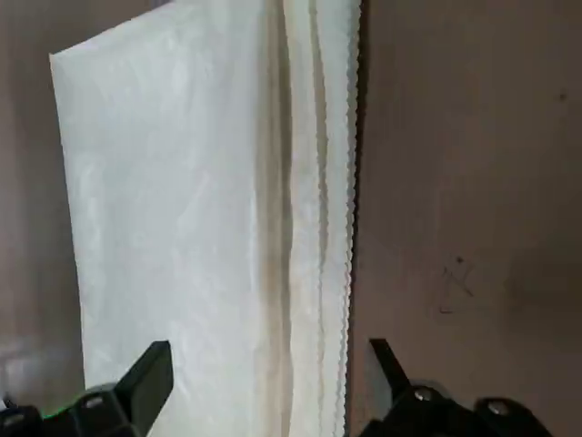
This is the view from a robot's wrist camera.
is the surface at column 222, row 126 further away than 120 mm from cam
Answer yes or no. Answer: Yes
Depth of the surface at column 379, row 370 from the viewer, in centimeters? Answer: 12
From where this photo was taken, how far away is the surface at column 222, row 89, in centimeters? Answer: 24
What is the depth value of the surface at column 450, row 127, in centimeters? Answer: 16
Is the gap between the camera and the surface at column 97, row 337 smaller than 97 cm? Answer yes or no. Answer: Yes
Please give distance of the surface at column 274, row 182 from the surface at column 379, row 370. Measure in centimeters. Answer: 14
